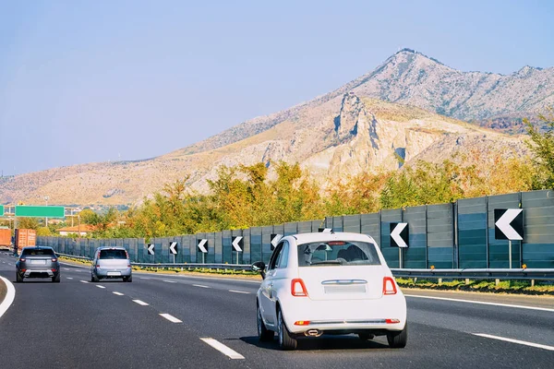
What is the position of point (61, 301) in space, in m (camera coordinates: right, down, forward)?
(-5.57, 3.02, 22.72)

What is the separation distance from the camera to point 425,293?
84.6 ft

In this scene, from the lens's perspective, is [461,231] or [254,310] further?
[461,231]

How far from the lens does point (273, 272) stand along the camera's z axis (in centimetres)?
1213

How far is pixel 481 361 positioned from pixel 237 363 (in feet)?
8.89

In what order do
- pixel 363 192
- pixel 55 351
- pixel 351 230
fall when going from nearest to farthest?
pixel 55 351
pixel 351 230
pixel 363 192

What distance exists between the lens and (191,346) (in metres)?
11.7

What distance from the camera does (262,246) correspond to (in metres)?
51.4

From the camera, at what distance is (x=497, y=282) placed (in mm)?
25578

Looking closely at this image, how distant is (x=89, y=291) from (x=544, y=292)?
14189 mm

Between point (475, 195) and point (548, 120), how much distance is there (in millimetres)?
20748

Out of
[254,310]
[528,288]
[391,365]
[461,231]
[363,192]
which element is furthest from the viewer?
[363,192]

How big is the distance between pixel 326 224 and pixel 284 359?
105 feet

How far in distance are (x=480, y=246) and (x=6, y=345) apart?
1866 centimetres

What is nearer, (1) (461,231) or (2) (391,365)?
(2) (391,365)

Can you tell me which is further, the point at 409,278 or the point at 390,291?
the point at 409,278

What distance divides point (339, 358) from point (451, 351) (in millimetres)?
1537

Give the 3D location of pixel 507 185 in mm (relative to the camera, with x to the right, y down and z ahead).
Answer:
(14211, 85, 54250)

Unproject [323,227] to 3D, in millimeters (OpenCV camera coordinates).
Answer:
(2255, 2076, 42531)

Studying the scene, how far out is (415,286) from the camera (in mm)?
30812

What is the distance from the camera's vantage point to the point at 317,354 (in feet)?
35.2

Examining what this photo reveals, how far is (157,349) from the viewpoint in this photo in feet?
37.4

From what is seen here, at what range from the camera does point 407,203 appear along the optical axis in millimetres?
52094
